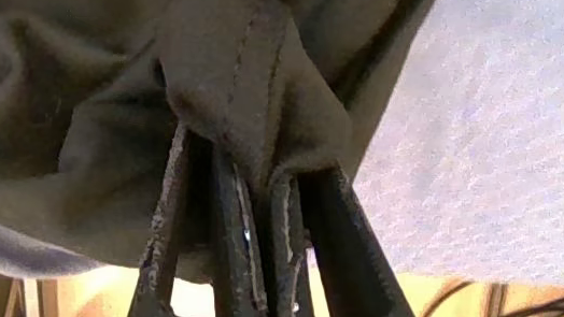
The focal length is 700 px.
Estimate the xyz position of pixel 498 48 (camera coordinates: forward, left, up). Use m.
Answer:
(0.196, -0.058, 0.030)

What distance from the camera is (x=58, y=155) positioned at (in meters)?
0.16

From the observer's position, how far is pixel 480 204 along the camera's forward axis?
0.731 feet

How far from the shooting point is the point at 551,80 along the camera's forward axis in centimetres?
20.3

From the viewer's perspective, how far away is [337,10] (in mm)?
152

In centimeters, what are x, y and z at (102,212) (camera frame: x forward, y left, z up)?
(16.2, 4.3, -1.3)

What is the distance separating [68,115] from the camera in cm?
16.3

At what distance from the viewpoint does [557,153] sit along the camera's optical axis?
0.707 feet

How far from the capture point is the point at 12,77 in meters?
0.15

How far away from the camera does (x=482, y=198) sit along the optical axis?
8.73 inches

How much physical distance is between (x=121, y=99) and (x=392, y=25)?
6.4cm

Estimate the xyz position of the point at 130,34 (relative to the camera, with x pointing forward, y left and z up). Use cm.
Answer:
(16.1, 3.6, 2.9)

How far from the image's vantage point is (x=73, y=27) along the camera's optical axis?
159 millimetres
